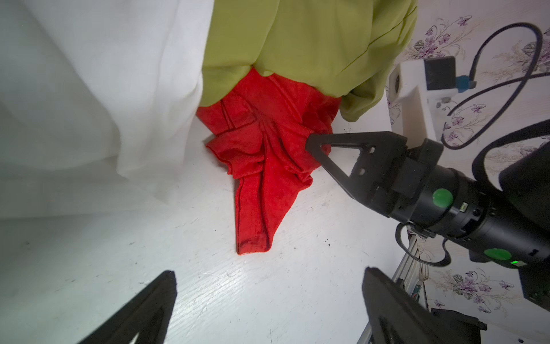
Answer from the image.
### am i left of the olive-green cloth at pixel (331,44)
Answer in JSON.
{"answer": true}

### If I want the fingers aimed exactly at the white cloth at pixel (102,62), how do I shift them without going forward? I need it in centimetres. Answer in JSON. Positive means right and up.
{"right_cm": -6.8, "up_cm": 8.9}

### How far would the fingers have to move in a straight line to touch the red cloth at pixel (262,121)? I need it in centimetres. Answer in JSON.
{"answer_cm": 14.7}

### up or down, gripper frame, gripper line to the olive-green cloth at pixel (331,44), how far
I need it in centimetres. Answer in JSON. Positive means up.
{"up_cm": 10.4}

